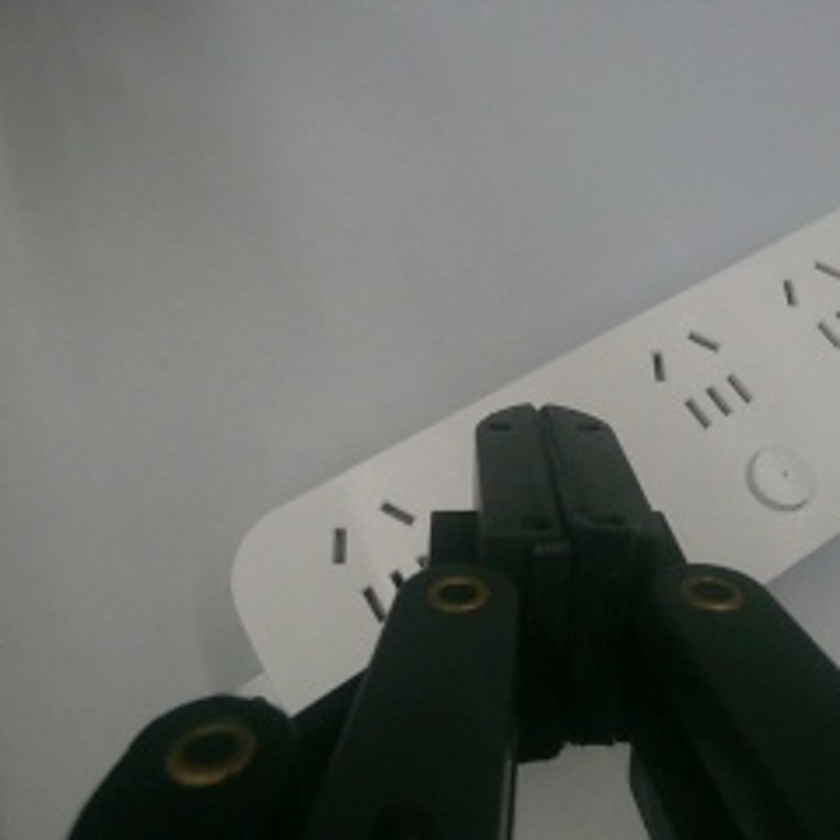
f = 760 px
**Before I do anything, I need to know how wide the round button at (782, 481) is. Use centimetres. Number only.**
1.4

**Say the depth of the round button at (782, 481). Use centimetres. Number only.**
16.8

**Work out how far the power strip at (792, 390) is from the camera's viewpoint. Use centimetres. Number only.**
17.8

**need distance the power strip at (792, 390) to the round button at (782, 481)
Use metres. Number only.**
0.024

